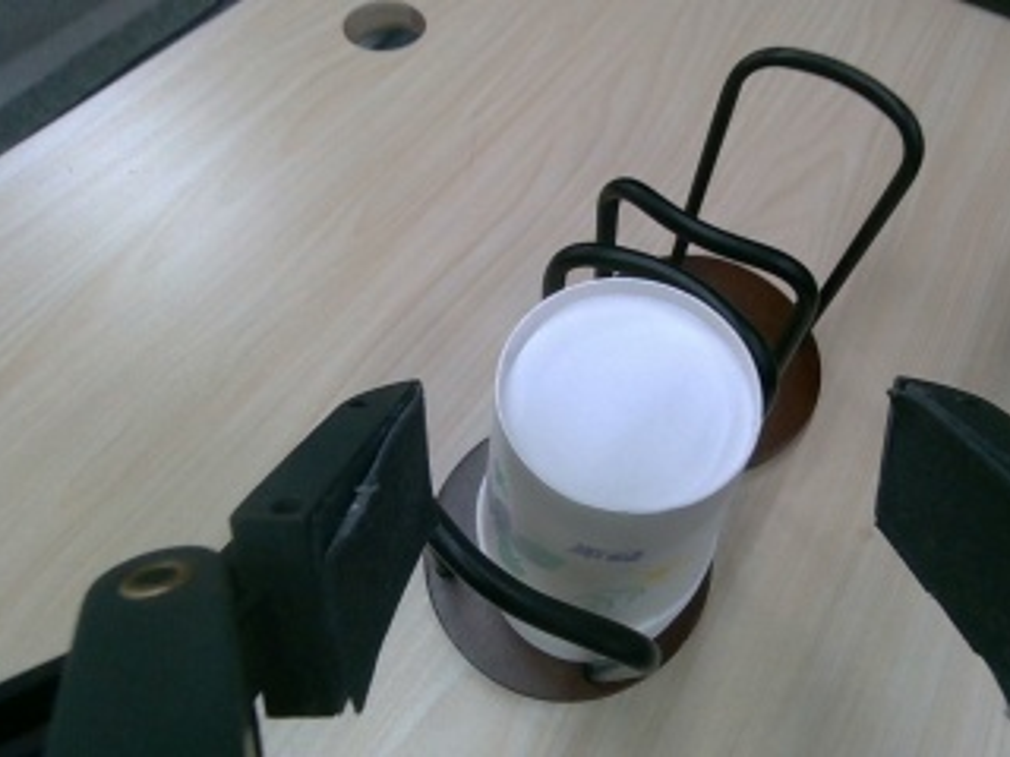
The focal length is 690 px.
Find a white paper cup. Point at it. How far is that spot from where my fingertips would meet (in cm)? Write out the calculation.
Where the fingertips would meet: at (649, 424), depth ≈ 11.4 cm
White paper cup: at (629, 389), depth ≈ 14.5 cm
Ahead = object depth − fingertip depth = 14.5 − 11.4 = 3.1 cm
Right of the fingertips ≈ -0.1 cm
Down from the fingertips ≈ -0.5 cm
Distance = √(ahead² + right² + down²) = √(3.1² + (-0.1)² + (-0.5)²) = 3.1 cm
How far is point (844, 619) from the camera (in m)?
0.259
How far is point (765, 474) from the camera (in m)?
0.286
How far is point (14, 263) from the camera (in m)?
0.312
